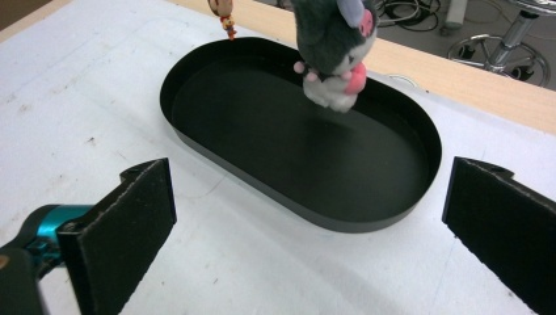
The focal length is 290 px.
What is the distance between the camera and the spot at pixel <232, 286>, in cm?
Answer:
22.7cm
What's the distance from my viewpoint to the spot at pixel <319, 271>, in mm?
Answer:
227mm
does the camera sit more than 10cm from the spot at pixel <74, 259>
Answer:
nope
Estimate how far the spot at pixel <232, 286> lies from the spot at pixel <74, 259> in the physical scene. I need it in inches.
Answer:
7.6in
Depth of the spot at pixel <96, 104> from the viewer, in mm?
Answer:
355mm
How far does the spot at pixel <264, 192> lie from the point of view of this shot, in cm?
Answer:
26.2cm
